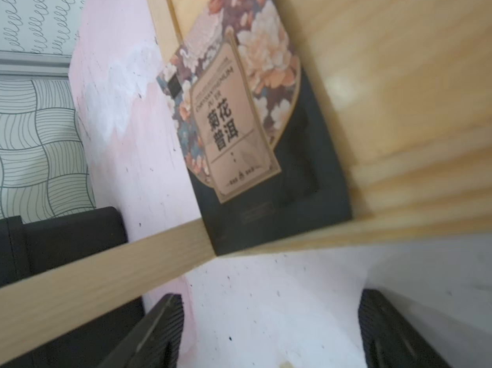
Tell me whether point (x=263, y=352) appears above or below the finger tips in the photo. below
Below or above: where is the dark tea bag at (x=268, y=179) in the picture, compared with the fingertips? above
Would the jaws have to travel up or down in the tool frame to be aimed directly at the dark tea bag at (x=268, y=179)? up
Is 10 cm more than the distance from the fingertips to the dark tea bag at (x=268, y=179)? yes
